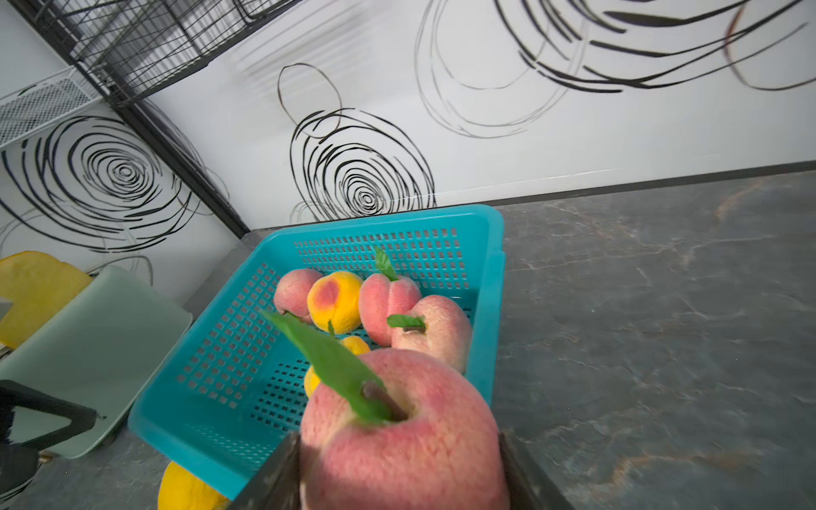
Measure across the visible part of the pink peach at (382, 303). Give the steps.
Actual size ≈ 6.7 cm
Opposite edges: (366, 330), (401, 276)
Size in pixels = √((401 - 366)² + (330 - 276)²) = 64 px
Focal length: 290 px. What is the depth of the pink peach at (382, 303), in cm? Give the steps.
Depth = focal length · actual size / size in pixels = 290 · 6.7 / 64 = 30.4 cm
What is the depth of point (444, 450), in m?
0.074
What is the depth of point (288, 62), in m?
0.456
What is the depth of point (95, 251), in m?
0.567
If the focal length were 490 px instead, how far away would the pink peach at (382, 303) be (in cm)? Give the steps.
Depth = focal length · actual size / size in pixels = 490 · 6.7 / 64 = 51.3 cm
